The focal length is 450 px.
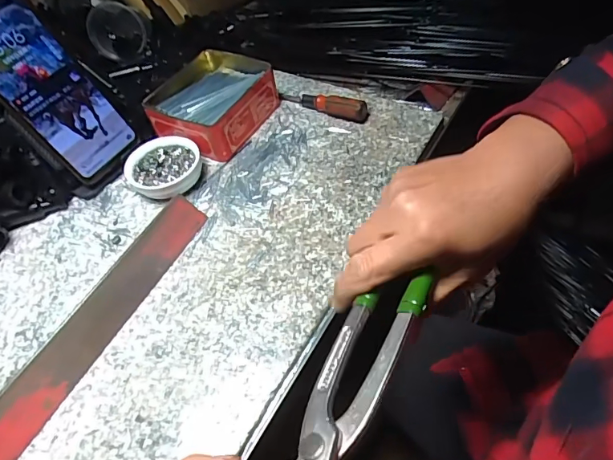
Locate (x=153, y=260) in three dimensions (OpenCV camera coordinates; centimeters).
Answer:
(-13.0, 2.6, 40.2)

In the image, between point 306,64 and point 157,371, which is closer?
point 157,371

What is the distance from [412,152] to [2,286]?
40.4 centimetres

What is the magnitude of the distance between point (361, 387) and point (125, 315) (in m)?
0.243

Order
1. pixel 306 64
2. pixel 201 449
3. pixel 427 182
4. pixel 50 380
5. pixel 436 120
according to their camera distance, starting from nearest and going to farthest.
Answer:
pixel 427 182 → pixel 201 449 → pixel 50 380 → pixel 436 120 → pixel 306 64

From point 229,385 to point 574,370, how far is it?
229mm

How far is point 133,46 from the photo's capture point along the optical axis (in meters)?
0.575

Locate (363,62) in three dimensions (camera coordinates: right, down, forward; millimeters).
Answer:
(73, -212, 560)

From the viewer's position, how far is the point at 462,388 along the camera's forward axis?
0.455 m

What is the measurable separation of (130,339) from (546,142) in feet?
1.096

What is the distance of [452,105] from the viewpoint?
53.5 centimetres

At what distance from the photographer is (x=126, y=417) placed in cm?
33.4

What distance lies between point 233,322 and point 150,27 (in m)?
0.467

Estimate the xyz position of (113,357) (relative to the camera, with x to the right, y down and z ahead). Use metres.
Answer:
(-0.148, 0.099, 0.364)

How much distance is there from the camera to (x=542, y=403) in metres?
0.328

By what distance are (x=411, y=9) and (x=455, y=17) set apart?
0.057 meters

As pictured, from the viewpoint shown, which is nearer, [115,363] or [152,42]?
[115,363]

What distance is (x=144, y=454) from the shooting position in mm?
315

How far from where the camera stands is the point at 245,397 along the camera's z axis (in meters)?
0.327

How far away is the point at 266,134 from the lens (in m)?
0.509

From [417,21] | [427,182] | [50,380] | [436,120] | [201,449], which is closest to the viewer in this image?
[427,182]

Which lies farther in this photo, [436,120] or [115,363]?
[436,120]

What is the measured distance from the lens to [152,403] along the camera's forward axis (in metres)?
0.337
